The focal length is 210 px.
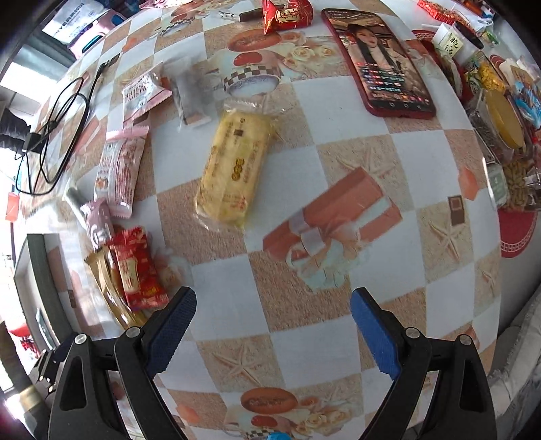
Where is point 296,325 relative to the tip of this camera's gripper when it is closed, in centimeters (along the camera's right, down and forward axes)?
(1.7, 3.9, 2.6)

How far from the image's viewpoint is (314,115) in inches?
5.92

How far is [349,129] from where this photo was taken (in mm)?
149

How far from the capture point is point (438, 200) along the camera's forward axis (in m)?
0.149

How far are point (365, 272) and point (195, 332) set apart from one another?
5.97 inches

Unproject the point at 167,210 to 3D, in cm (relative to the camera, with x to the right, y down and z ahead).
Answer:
(-8.8, -1.8, 15.9)

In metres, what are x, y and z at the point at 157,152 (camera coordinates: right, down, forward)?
(-0.104, -0.072, 0.159)

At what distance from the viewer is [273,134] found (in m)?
0.155

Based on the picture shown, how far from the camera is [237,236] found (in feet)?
0.513

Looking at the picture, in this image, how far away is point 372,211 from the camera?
0.153 meters

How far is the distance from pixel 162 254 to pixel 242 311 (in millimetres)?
84

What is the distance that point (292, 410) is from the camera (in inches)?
6.28

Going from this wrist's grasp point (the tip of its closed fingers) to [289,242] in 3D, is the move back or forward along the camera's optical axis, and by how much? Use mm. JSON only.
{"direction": "forward", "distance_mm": 27}

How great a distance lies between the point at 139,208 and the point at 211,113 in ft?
0.352

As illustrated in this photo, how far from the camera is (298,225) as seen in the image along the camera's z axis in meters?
0.156

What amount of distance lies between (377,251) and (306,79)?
0.162m

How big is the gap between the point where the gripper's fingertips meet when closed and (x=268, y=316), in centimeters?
4.0

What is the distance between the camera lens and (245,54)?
0.154 m

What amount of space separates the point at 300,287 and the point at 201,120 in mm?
162

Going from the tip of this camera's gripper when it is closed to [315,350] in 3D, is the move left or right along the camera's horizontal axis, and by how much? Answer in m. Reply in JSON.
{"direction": "right", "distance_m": 0.035}

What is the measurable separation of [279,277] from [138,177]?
0.517 ft

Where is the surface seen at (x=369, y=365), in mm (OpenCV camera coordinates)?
(92, 127, 154)
